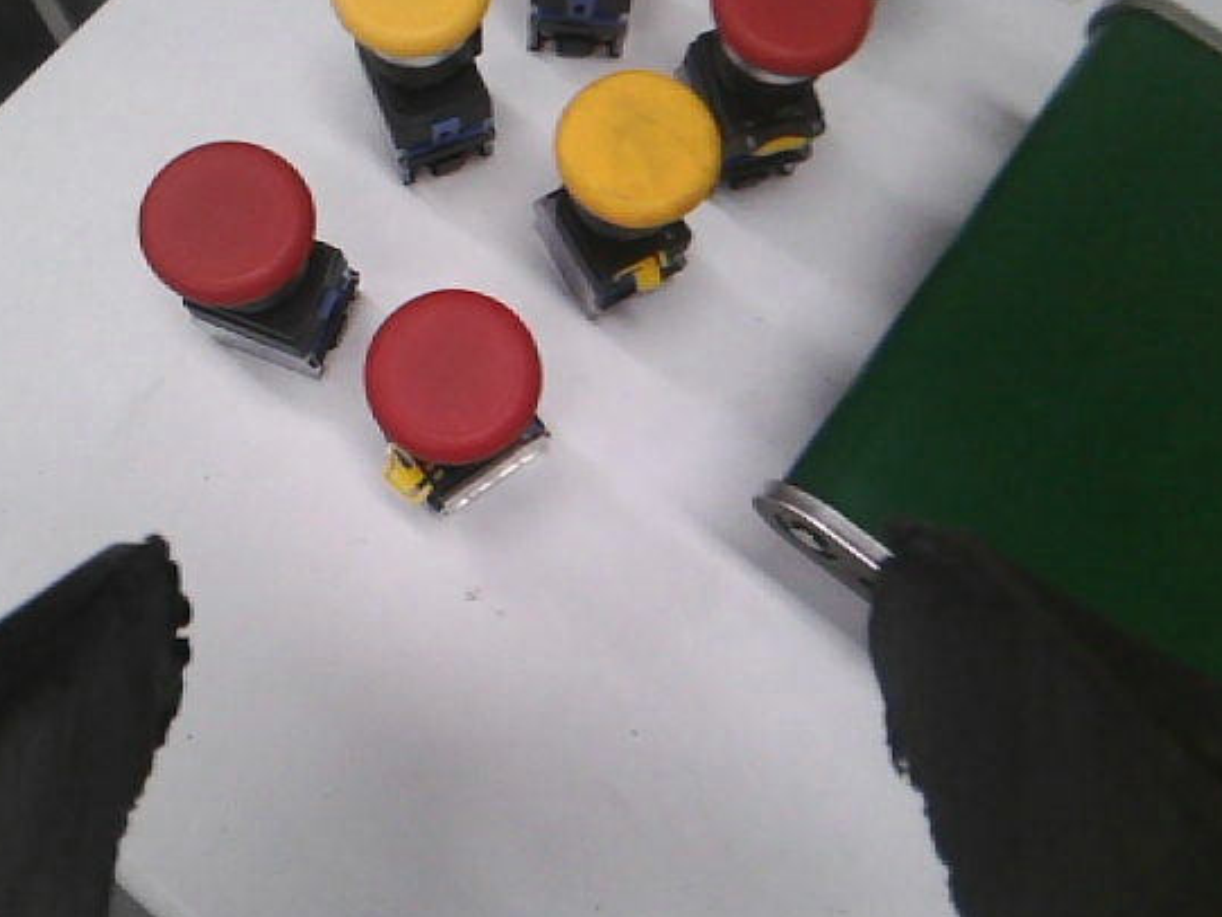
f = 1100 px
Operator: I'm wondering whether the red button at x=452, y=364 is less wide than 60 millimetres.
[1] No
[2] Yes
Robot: 2
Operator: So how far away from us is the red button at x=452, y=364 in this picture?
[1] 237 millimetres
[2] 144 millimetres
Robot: 1
